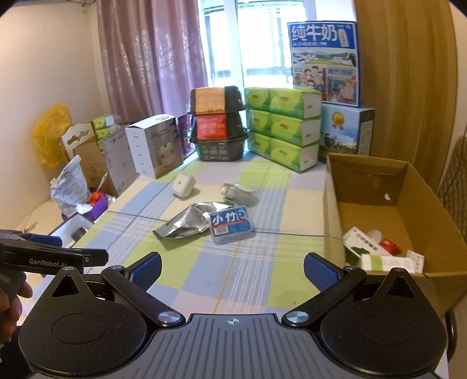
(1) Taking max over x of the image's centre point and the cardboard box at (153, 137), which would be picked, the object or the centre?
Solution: the centre
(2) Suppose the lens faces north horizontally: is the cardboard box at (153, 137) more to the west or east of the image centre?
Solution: west
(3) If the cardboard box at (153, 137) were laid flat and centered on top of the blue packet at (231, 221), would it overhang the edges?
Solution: yes
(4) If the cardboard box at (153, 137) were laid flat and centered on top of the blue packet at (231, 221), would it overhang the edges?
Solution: yes
